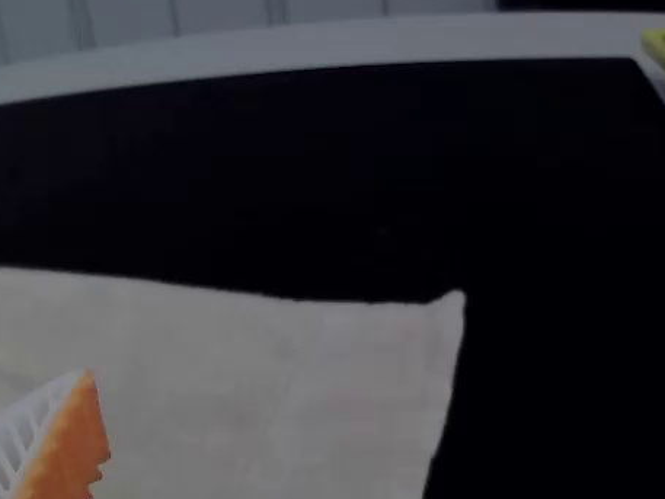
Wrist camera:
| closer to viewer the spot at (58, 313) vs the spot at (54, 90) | spot at (58, 313) |
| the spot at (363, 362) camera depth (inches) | 16.6 |
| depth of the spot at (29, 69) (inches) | 44.5 |
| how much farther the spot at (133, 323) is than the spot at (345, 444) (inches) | 4.2 |
